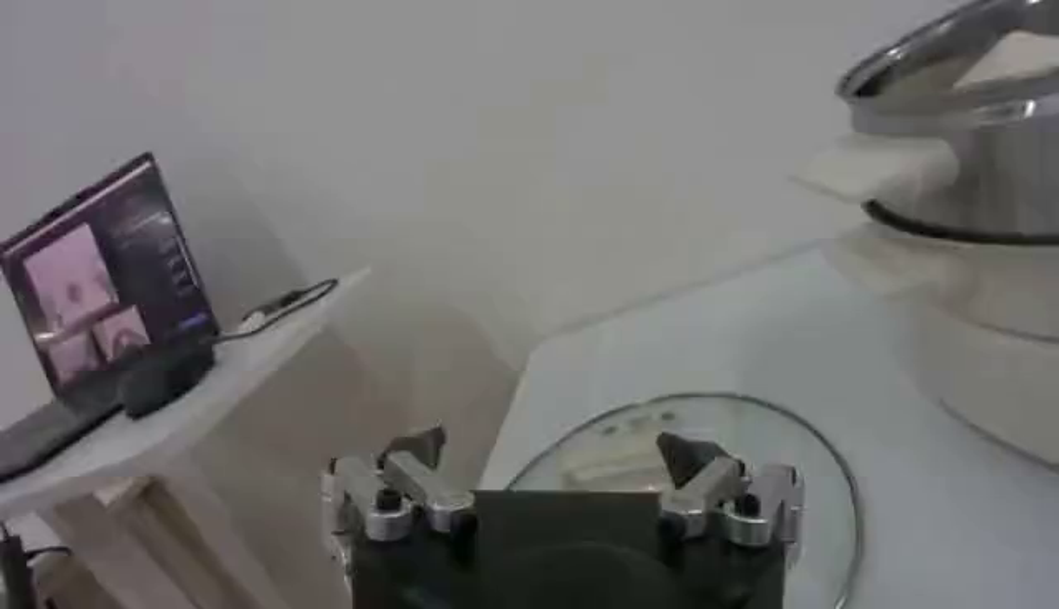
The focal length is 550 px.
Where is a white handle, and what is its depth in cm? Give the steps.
Pixel: (896, 169)
Endpoints: (805, 169), (958, 169)
Size in the image = 958 − 805 = 153 px
Actual size ≈ 7.3 cm
Distance = focal length × actual size / size in the image = 550 × 7.3 / 153 = 26.2 cm
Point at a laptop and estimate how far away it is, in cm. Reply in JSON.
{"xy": [101, 275], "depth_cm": 74.4}
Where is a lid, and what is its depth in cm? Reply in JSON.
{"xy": [604, 457], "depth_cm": 38.2}
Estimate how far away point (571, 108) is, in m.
0.663
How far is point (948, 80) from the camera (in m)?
0.382
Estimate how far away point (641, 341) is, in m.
0.649
